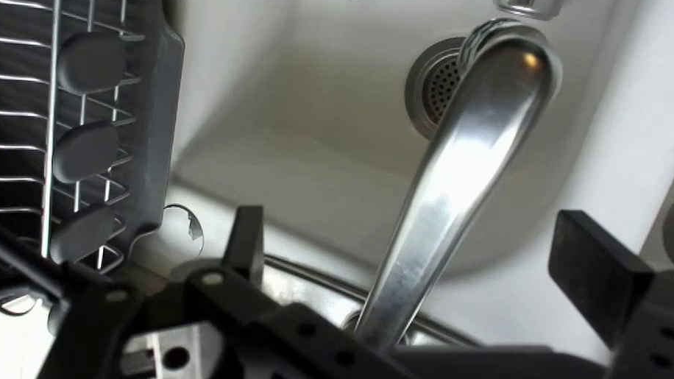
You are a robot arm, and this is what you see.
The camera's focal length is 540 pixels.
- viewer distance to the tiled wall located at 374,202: tiled wall not visible
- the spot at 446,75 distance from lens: 56.6 centimetres
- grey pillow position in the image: grey pillow not visible
